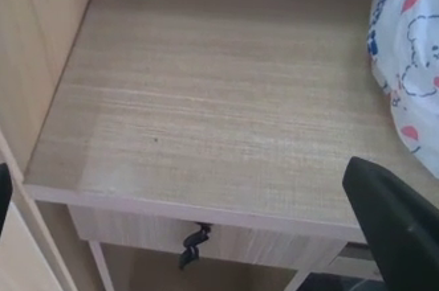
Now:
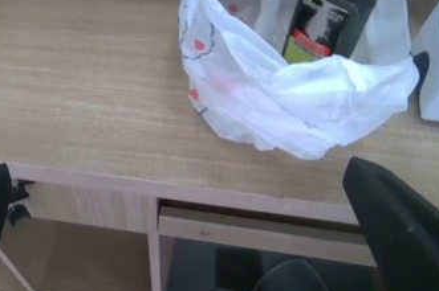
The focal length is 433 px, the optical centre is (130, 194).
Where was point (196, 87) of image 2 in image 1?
[416, 125]
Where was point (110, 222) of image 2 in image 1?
[274, 262]
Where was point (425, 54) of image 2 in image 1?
out of view
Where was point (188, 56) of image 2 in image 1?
[415, 92]
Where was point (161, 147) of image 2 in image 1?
hidden
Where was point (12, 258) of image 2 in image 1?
[114, 286]
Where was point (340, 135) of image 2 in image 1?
out of view
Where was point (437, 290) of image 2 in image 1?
on the gripper
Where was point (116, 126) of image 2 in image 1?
[314, 166]
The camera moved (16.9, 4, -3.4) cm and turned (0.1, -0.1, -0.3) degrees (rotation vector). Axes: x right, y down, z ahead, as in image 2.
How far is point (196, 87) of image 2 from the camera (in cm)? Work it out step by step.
Same point in image 1: (416, 125)
Lens distortion: too large to triangulate
Depth ≈ 36.5 cm
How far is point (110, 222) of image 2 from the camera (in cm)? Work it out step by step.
Same point in image 1: (274, 262)
Lens distortion: small
Without the rotation = (274, 262) rotated by (-0.1, 0.1, 0.3) degrees = (275, 264)
Disparity in x = 275 - 110 = 165 px
Pixels from centre = 275 - 130 = 145 px
Depth = (focal length × move right - pixels from centre × move ahead) / disparity = (433 × 16.9 - 145 × (-3.4)) / 165 = (7317.7 - (-493)) / 165 = 7810.7 / 165 = 47.3 cm
